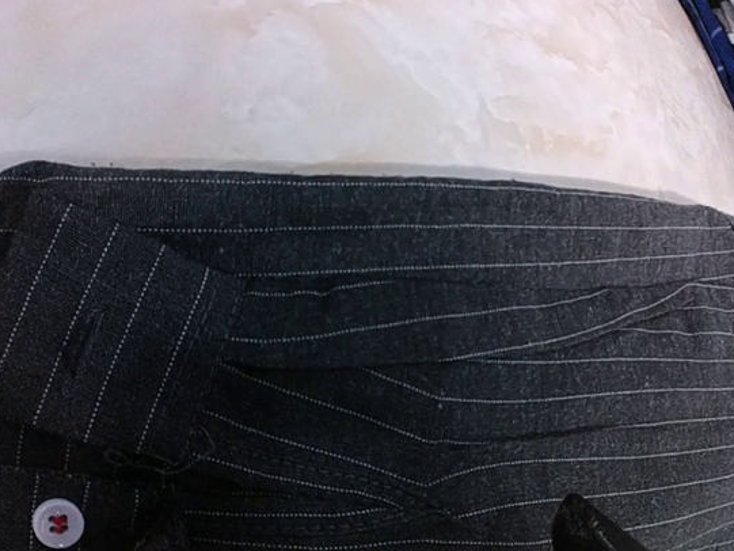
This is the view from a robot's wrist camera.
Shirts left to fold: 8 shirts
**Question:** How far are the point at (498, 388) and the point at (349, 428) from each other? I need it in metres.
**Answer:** 0.046m

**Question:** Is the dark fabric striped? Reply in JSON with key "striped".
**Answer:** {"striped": true}

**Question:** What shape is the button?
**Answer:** The button is round.

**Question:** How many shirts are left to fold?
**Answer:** There are 8 shirts left to fold.

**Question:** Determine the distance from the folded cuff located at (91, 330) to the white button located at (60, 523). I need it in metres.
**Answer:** 0.045m

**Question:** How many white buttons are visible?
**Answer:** There is one white button visible.

